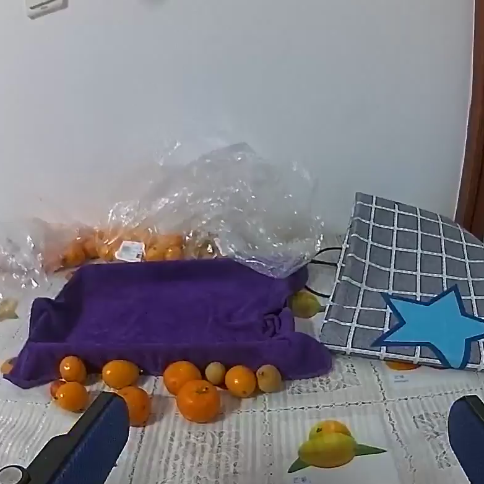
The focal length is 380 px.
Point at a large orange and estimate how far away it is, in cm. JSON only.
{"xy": [197, 401], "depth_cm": 33.9}
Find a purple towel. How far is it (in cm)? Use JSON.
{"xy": [200, 311], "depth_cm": 50.3}
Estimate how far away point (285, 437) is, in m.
0.339
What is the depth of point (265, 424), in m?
0.352
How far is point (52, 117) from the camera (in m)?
0.573
